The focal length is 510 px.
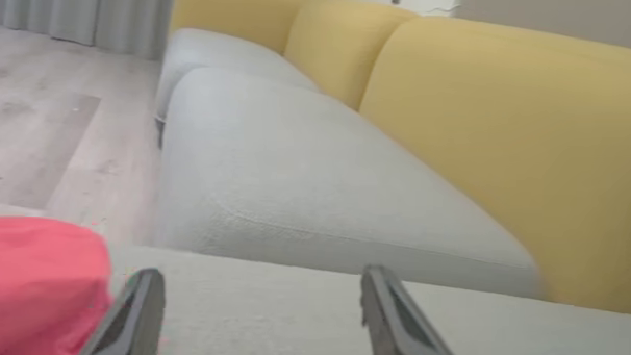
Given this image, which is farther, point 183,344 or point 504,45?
point 504,45

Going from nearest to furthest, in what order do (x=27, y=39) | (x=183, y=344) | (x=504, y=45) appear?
(x=183, y=344), (x=504, y=45), (x=27, y=39)

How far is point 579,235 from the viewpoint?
0.836m

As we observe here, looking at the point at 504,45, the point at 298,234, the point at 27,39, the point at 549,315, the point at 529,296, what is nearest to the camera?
the point at 549,315

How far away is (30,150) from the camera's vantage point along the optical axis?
1487mm

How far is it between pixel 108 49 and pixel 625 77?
10.824 feet

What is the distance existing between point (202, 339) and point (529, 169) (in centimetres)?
81.2

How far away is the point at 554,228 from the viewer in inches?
34.70

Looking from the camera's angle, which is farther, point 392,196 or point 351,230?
point 392,196

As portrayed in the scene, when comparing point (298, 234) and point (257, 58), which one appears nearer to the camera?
point (298, 234)

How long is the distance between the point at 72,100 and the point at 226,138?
152.7 cm

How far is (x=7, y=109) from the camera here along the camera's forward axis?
1768 millimetres

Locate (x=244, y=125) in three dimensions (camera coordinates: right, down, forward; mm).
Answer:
(-137, -98, 983)

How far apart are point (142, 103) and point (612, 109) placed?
2004 mm

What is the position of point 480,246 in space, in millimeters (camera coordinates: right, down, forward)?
(245, 105, 785)

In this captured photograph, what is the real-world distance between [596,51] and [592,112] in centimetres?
16.0

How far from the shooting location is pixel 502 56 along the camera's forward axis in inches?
45.77

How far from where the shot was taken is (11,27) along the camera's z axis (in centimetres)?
329.1

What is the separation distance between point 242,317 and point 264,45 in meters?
2.672

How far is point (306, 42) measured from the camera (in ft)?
8.201

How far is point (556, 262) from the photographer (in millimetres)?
858

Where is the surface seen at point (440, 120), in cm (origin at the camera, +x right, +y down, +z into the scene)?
(29.9, -13.4, 129.6)

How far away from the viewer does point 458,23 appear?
4.754 feet
